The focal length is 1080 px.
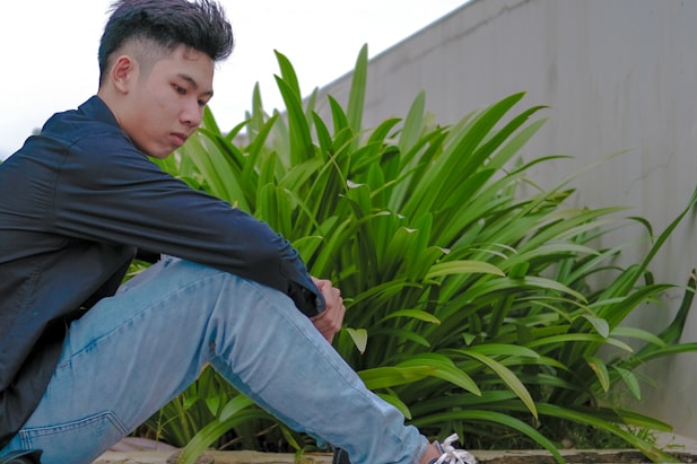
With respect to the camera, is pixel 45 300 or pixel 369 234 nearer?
pixel 45 300

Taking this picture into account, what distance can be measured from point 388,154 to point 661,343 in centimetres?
91

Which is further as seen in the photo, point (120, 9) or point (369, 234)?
point (369, 234)

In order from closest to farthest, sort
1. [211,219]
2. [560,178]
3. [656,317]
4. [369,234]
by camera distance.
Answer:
1. [211,219]
2. [369,234]
3. [656,317]
4. [560,178]

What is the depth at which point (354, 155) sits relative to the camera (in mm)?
2921

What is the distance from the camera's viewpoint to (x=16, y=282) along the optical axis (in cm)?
187

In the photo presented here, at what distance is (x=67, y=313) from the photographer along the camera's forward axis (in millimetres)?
1901

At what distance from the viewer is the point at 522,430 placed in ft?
8.79

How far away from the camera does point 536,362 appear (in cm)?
300

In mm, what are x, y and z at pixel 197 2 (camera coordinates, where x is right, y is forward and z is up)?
(-292, 2071, 442)

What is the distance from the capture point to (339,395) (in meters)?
1.93

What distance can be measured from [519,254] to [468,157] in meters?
0.30

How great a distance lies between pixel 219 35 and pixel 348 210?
0.83 metres

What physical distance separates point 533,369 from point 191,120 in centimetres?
146

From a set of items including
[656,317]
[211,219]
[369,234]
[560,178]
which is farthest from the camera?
[560,178]

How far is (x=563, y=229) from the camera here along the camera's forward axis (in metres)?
3.24

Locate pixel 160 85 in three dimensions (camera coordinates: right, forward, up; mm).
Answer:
(-356, 2033, 279)

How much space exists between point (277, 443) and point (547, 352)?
814mm

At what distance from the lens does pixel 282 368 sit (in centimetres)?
191

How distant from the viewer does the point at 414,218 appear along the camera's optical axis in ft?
9.81

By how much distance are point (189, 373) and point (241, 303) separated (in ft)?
0.63

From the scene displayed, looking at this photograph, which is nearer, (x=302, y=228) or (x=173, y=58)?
(x=173, y=58)

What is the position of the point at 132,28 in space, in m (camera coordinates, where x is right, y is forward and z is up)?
(-0.41, 2.03, 0.39)
